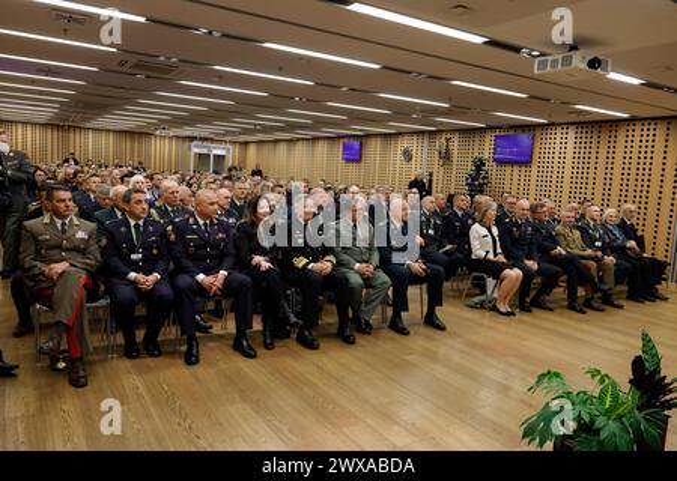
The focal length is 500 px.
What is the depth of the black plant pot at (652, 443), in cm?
237.5
